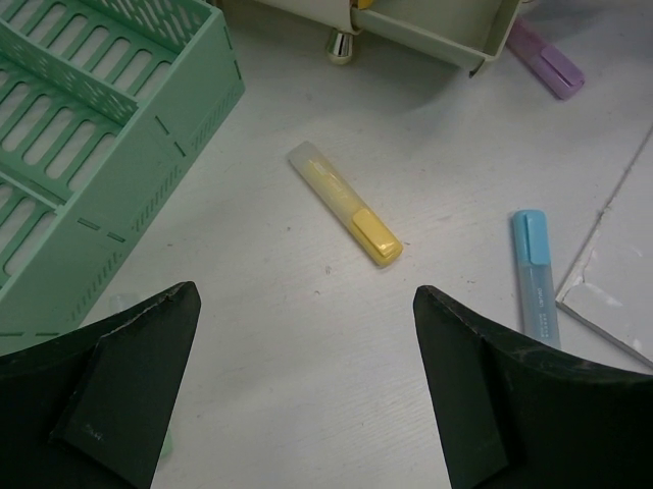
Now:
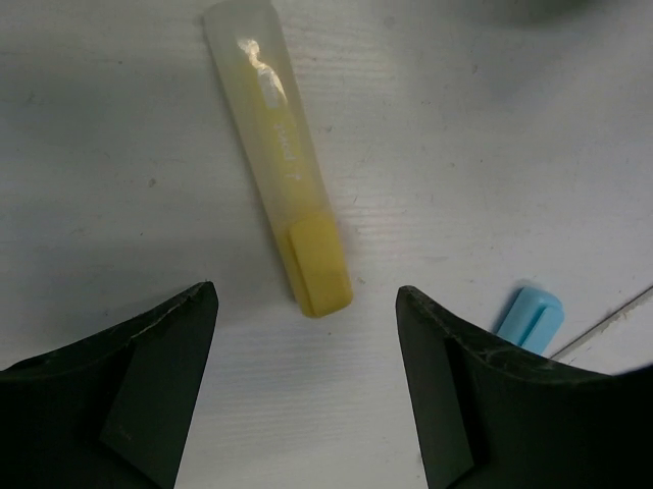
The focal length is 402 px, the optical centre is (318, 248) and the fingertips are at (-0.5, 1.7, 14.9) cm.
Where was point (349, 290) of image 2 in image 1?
[400, 245]
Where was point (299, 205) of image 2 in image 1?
[352, 207]
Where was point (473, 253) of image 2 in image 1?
[466, 207]
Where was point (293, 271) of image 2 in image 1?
[363, 240]
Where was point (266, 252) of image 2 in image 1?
[347, 237]
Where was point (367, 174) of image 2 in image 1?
[382, 191]
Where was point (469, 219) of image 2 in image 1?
[450, 191]
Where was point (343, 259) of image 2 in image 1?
[386, 227]
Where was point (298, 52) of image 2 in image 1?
[327, 154]
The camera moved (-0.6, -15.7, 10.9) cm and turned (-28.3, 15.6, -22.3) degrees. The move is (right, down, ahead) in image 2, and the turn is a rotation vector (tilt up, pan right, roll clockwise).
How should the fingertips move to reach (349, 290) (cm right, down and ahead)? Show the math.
In image 1: (400, 245)
Lens distortion: small
Without the rotation = (400, 245) rotated by (28.3, -15.6, 22.3) degrees = (329, 49)
Shift in y = 49 − 290 = -241 px
Pixels from centre = 49 − 248 = -199 px
Depth = (focal length × move down − pixels from centre × move ahead) ÷ shift = (402 × (-15.7) − (-199) × 10.9) ÷ (-241) = (-6311.4 − (-2169.1)) ÷ (-241) = -4142.3 ÷ (-241) = 17.2 cm
Right of the camera = (x − centre x) × depth ÷ focal length = (349 − 318) × 17.2 ÷ 402 = 1.3 cm
Down from the camera = (y − centre y) × depth ÷ focal length = (290 − 248) × 17.2 ÷ 402 = 1.8 cm
Offset = (right, down, depth) − fingertips = (1.3, 1.8, 17.2) − (-0.5, 1.7, 14.9) = (1.8, 0.1, 2.3) cm
Between the fingers? no
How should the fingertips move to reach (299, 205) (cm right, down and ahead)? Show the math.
In image 1: (352, 207)
Lens distortion: small
Without the rotation = (352, 207) rotated by (28.3, -15.6, 22.3) degrees = (299, -24)
Shift in y = -24 − 205 = -229 px
Pixels from centre = -24 − 248 = -272 px
Depth = (focal length × move down − pixels from centre × move ahead) ÷ shift = (402 × (-15.7) − (-272) × 10.9) ÷ (-229) = (-6311.4 − (-2964.8)) ÷ (-229) = -3346.6 ÷ (-229) = 14.6 cm
Right of the camera = (x − centre x) × depth ÷ focal length = (299 − 318) × 14.6 ÷ 402 = -0.7 cm
Down from the camera = (y − centre y) × depth ÷ focal length = (205 − 248) × 14.6 ÷ 402 = -1.6 cm
Offset = (right, down, depth) − fingertips = (-0.7, -1.6, 14.6) − (-0.5, 1.7, 14.9) = (-0.2, -3.3, -0.3) cm
Between the fingers? no
